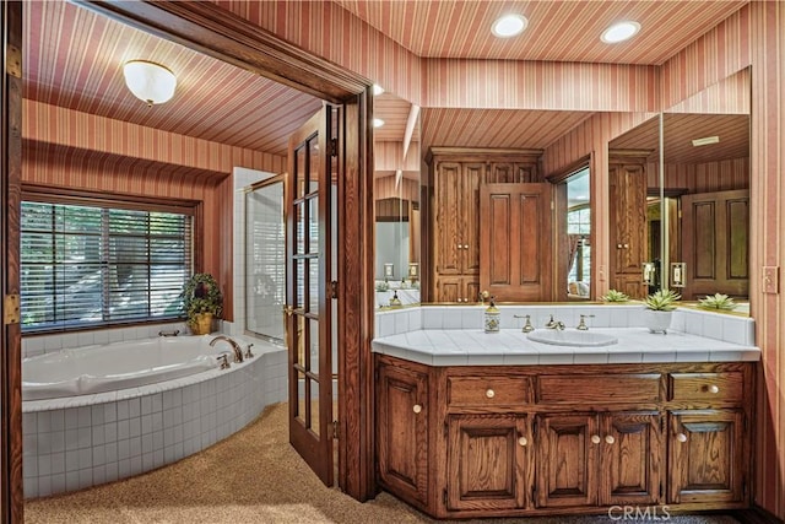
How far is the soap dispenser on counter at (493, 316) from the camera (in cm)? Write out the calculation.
Opposite edges: (492, 295), (492, 332)
Real size ≈ 20.6 cm
Size in pixels = 332 − 295 = 37 px
Focal length ≈ 400 px
Distance from the camera = focal length × real size / size in pixels = 400 × 20.6 / 37 = 222.7 cm
